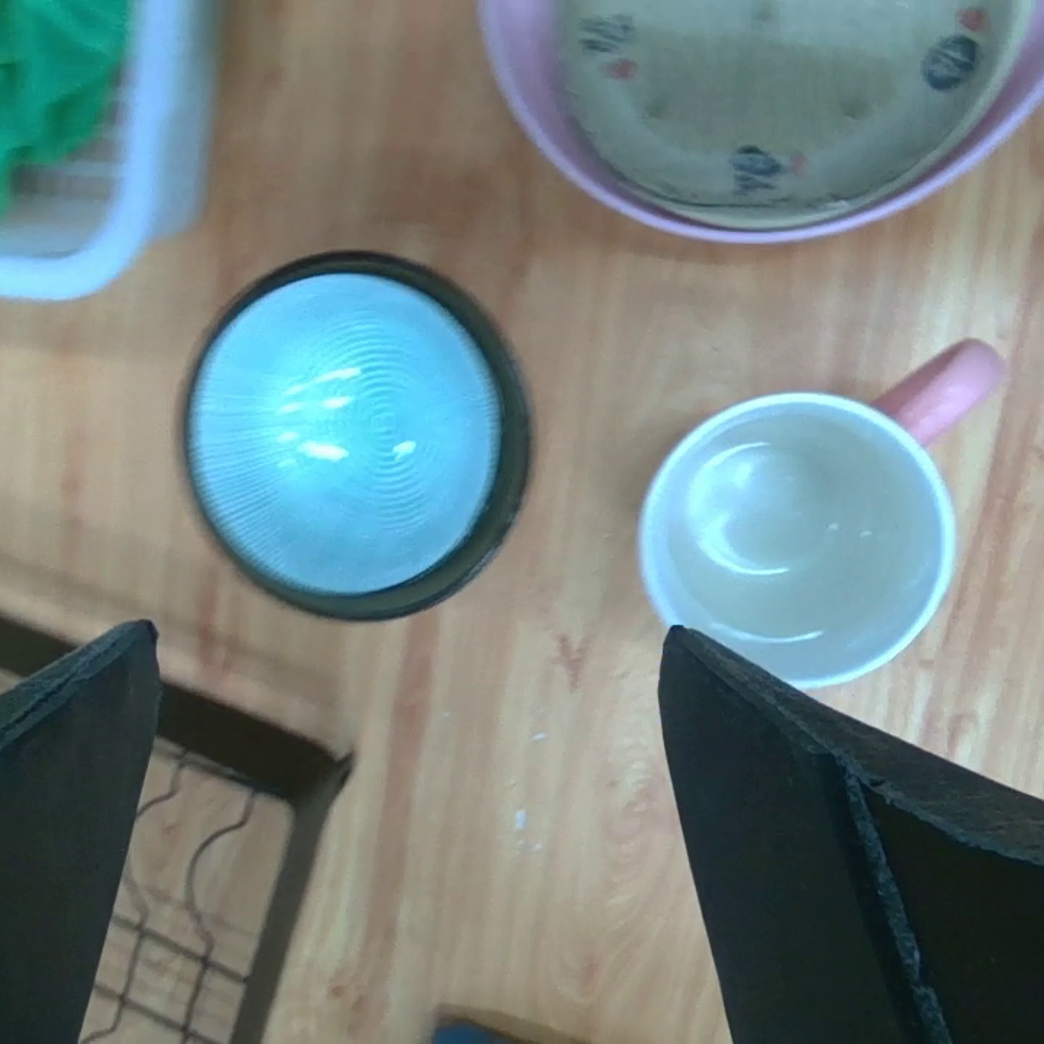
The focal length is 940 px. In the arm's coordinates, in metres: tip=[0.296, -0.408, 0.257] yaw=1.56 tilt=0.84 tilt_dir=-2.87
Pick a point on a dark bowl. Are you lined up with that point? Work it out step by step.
Dark bowl: pixel (355, 435)
Spot straight below the gripper: (590, 534)
Gap right in the picture ≈ -0.087 m
Gap up in the picture ≈ 0.039 m
Picture right, in the arm's axes = (cos(yaw), sin(yaw)) = (cos(1.56), sin(1.56)) = (0.011, 1.000)
Picture up, in the arm's axes = (-sin(yaw), cos(yaw)) = (-1.000, 0.011)
Move = gap right × picture right + gap up × picture up = -0.087 × (0.011, 1.000) + 0.039 × (-1.000, 0.011) = (-0.040, -0.087) m
New position = tip + move = (0.296, -0.408) + (-0.040, -0.087) = (0.256, -0.495) m
Distance to move = √((-0.040)² + (-0.087)²) = 0.096 m
Lined up (within 0.02 m)? 0.096 ≥ 0.02, so no
